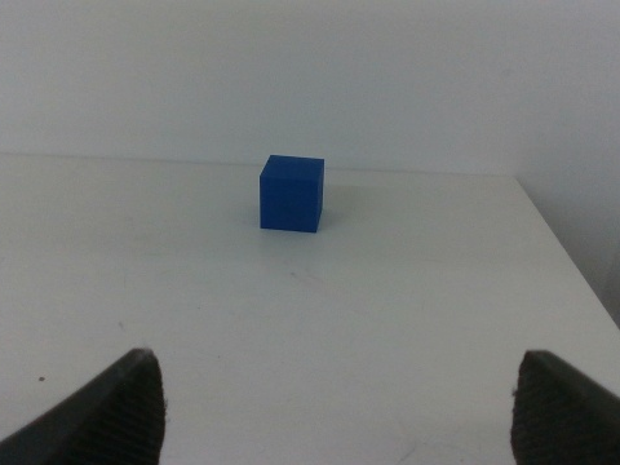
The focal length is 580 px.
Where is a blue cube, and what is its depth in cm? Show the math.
Pixel: (292, 193)
Endpoints: (287, 229), (293, 156)
Size in pixels = √((293 − 287)² + (229 − 156)²) = 73 px
Actual size ≈ 6.7 cm
Distance from the camera = focal length × actual size / size in pixels = 580 × 6.7 / 73 = 53.2 cm
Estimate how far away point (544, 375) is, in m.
0.105
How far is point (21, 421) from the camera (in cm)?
31.5
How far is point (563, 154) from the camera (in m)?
0.631
